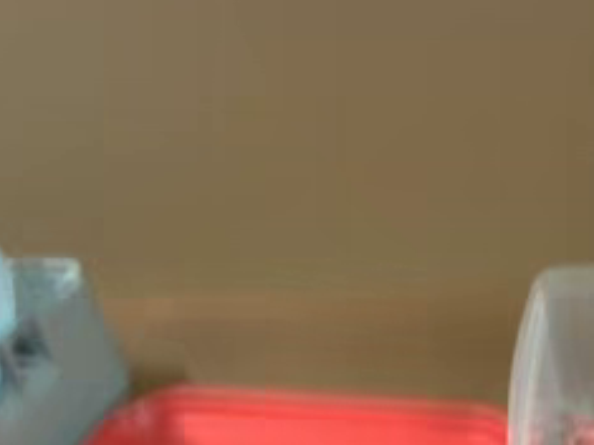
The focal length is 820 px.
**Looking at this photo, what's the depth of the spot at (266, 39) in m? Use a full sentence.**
The z-distance from the camera to the spot at (266, 39) is 0.638 m.

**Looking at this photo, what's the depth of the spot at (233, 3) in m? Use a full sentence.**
The z-distance from the camera to the spot at (233, 3) is 0.633 m.

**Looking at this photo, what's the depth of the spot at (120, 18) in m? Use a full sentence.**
The z-distance from the camera to the spot at (120, 18) is 0.668 m.

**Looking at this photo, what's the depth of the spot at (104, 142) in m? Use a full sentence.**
The z-distance from the camera to the spot at (104, 142) is 0.724 m.

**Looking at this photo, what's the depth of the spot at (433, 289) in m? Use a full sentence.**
The z-distance from the camera to the spot at (433, 289) is 0.681 m.

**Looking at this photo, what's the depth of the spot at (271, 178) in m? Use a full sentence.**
The z-distance from the camera to the spot at (271, 178) is 0.690 m.

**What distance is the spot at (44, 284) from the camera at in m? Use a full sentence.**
By my estimate, the spot at (44, 284) is 0.647 m from the camera.

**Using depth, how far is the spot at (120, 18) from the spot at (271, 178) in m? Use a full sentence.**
A string stretched from the spot at (120, 18) to the spot at (271, 178) would measure 0.171 m.

